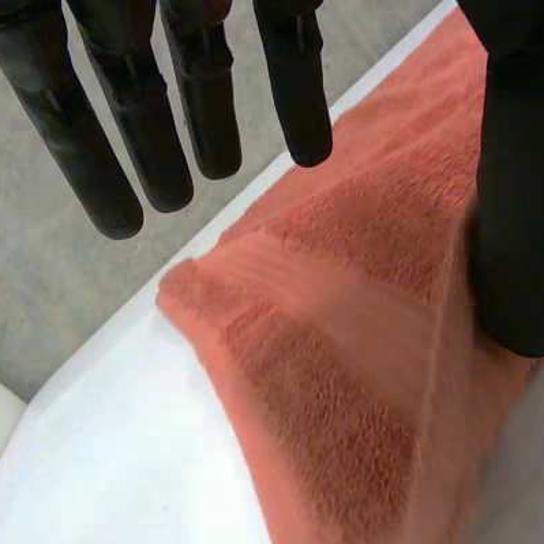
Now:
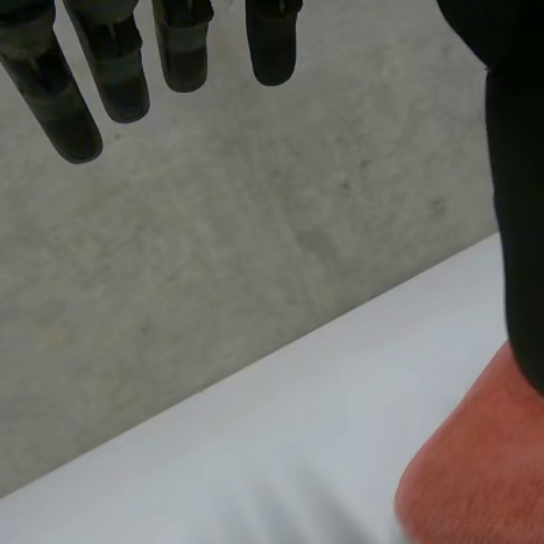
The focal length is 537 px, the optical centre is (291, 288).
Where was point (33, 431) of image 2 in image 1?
[110, 254]
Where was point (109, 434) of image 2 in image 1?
[185, 239]
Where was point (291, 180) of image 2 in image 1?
out of view
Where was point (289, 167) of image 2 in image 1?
out of view
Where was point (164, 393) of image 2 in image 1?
[227, 183]
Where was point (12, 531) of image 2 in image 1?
[121, 333]
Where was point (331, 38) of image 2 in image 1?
out of view
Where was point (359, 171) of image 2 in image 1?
out of view
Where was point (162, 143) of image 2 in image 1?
out of view
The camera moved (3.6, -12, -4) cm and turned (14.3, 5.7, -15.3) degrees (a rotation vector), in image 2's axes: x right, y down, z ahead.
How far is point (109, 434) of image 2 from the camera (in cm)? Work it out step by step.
Match in image 1: (185, 239)
Lens distortion: small
Without the rotation = (185, 239) rotated by (-14.3, -5.7, 15.3) degrees = (128, 338)
Shift in y = 338 - 434 = -96 px
Pixels from centre = 338 - 288 = 50 px
Depth = (focal length * move down - pixels from centre * move ahead) / shift = (537 * (-12) - 50 * (-4)) / (-96) = (-6444 - (-200)) / (-96) = -6244 / (-96) = 65.0 cm
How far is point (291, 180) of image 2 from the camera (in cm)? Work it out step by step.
Match in image 1: out of view, so can't triangulate
Depth: about 67.8 cm
